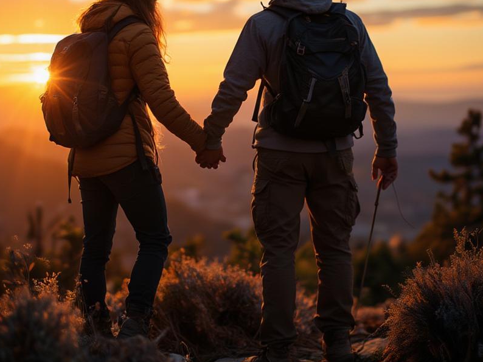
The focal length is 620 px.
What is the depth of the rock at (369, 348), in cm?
466.0
